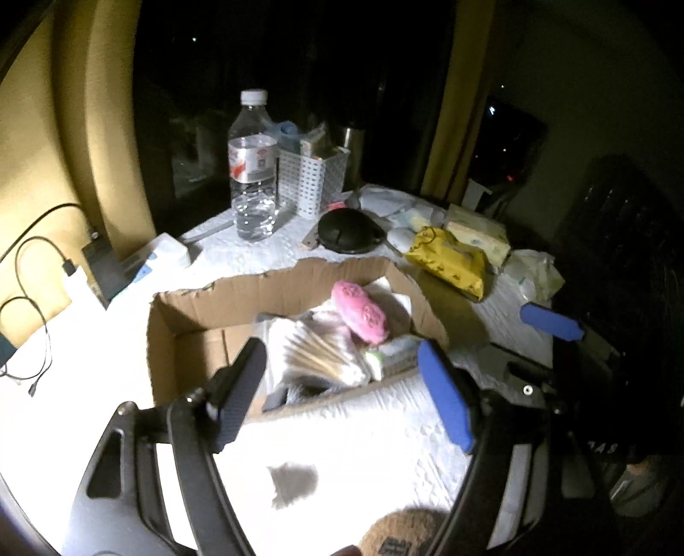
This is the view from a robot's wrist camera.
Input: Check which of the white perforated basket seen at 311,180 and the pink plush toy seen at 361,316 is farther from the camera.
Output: the white perforated basket
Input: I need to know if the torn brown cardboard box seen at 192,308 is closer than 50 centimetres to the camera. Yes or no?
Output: yes
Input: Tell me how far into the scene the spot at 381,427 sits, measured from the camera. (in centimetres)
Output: about 22.1 centimetres
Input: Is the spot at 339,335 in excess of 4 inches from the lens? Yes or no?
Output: yes
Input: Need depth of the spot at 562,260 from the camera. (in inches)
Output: about 57.2 inches
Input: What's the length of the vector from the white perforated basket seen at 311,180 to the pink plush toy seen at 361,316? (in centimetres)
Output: about 26.6 centimetres
